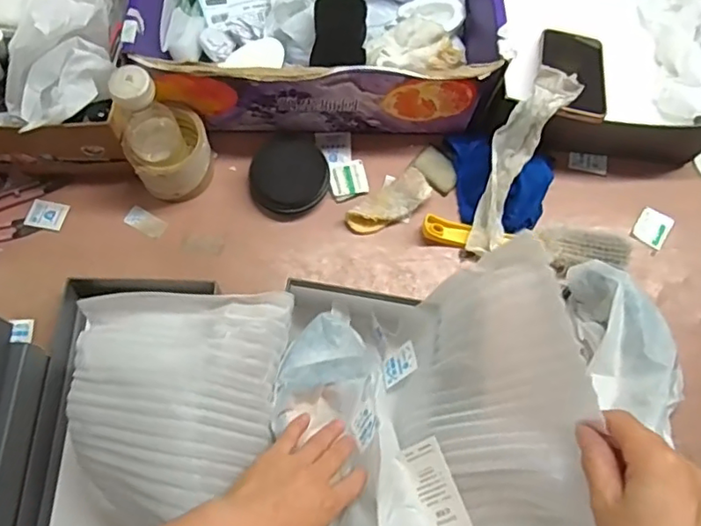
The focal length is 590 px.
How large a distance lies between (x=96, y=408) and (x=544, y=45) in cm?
63.1

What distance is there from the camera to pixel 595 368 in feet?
1.986

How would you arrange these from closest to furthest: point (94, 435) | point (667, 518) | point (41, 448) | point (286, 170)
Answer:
1. point (667, 518)
2. point (94, 435)
3. point (41, 448)
4. point (286, 170)

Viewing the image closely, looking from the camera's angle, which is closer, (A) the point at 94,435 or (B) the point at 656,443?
(B) the point at 656,443

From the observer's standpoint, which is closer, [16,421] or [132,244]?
[16,421]

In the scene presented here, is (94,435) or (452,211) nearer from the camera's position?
(94,435)

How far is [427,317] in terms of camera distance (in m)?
0.579

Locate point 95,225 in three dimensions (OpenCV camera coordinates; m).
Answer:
(-0.304, -0.046, 0.678)

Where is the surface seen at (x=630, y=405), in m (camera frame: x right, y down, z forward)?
(0.262, 0.132, 0.582)

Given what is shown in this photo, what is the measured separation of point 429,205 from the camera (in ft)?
2.327

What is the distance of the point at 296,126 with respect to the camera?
698 mm

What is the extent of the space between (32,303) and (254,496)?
0.380m

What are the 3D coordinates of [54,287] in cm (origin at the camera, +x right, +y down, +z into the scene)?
(-34.2, 2.7, 66.0)

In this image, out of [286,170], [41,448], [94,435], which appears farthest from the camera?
[286,170]

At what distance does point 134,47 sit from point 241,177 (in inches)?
7.49

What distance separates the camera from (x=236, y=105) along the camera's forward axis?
2.161ft

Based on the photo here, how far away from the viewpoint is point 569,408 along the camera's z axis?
442 mm

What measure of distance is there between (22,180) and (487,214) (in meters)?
0.552

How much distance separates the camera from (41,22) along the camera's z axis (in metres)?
0.530

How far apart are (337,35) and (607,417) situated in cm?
47.5

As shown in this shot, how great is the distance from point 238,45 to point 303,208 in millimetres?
227

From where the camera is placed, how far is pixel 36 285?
65.6cm

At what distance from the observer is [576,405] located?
437 millimetres
